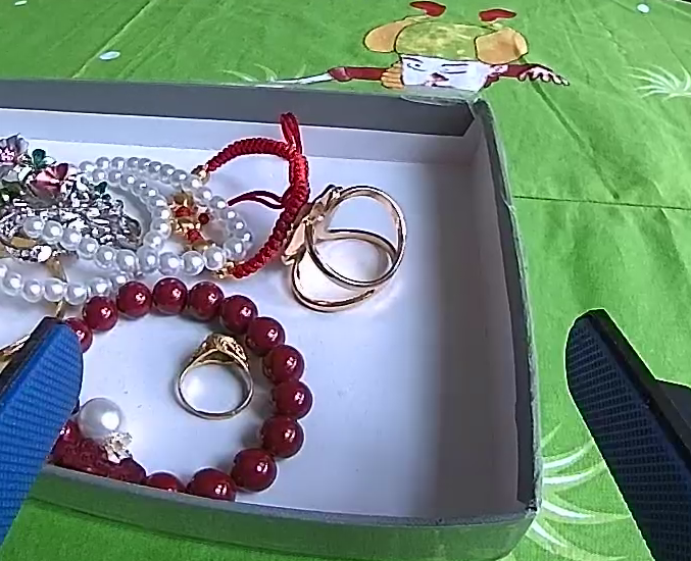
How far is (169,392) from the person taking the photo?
0.175 metres

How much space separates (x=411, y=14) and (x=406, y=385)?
0.960 ft

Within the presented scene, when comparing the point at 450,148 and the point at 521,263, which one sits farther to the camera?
the point at 450,148

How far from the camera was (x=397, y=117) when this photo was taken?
0.243 meters

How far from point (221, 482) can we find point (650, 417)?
10.2cm

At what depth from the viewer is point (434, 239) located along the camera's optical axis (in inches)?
8.79

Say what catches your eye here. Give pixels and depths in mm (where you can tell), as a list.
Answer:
- single gold ring (216, 378)
- red cord bracelet (267, 169)
- pearl strand (122, 264)
- dark red bead bracelet (262, 348)
- silver brooch (63, 210): 206 mm

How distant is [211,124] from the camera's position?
25.3 cm

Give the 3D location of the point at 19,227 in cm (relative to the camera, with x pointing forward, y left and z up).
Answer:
(19.9, 11.3, 1.4)

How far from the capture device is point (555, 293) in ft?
0.685

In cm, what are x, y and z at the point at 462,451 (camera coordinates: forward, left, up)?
(16.3, -3.1, -4.7)

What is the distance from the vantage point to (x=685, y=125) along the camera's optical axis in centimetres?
29.0

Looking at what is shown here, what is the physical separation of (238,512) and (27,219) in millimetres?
131

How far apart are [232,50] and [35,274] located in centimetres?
20.7

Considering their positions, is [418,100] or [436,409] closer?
[436,409]

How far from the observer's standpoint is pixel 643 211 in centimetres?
23.8

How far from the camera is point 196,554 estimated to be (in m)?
0.143

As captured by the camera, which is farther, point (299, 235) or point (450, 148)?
point (450, 148)
